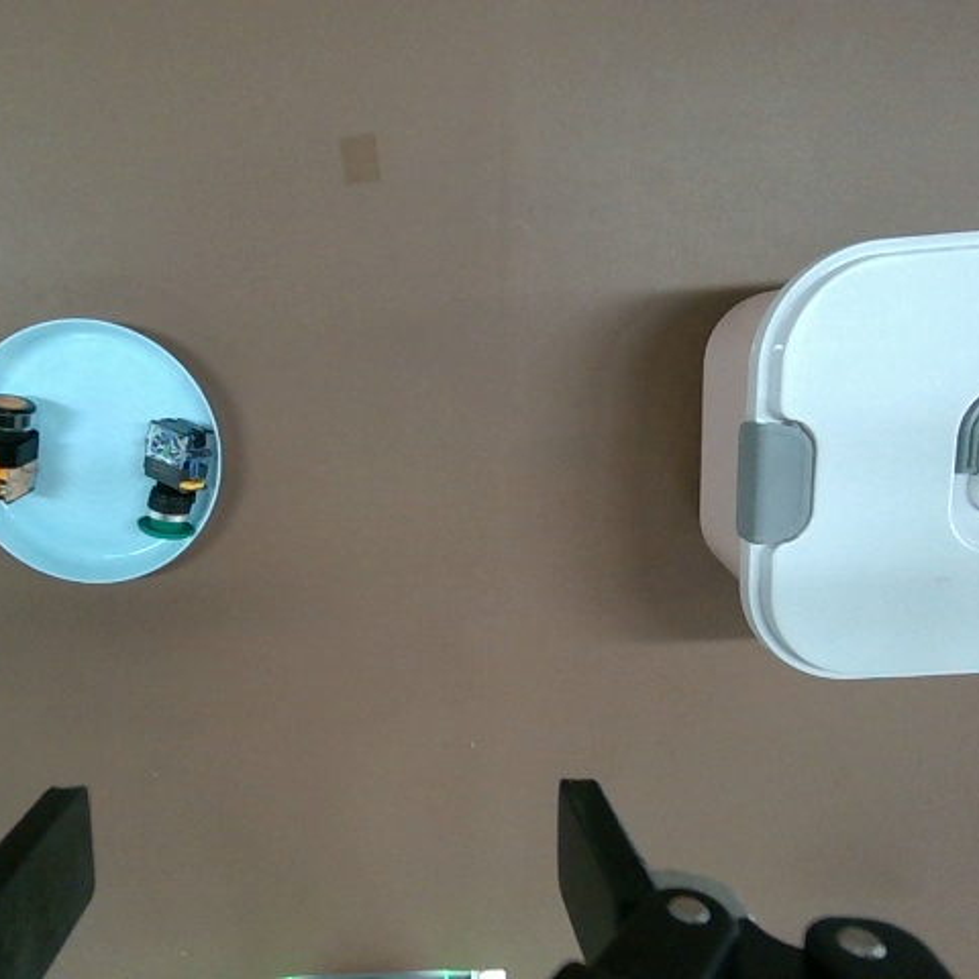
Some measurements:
Q1. Please find the distance between the orange switch located at (x=7, y=445) and the gripper's fingertips.
A1. About 0.44 m

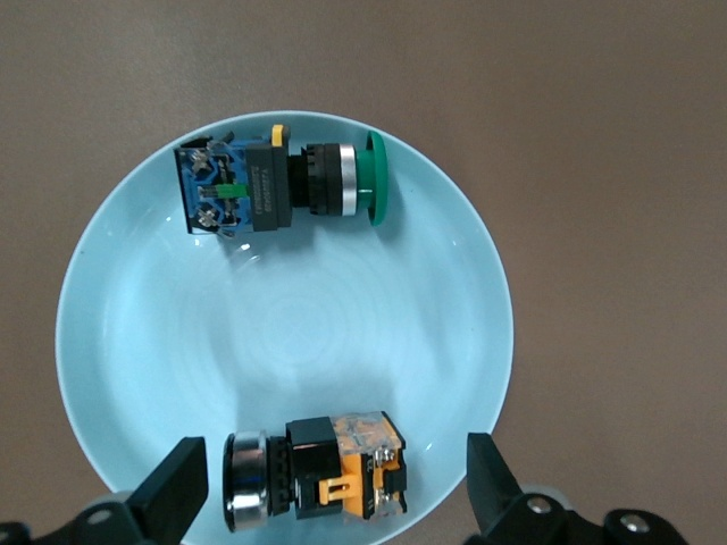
Q2. Please find the distance between the green switch located at (x=278, y=183) and the gripper's fingertips.
A2. About 0.10 m

